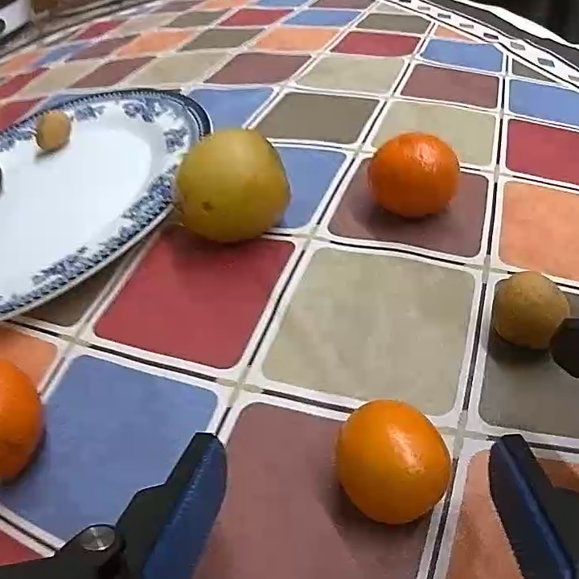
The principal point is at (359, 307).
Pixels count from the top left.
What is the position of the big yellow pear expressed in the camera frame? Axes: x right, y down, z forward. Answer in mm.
(-48, -50, 181)
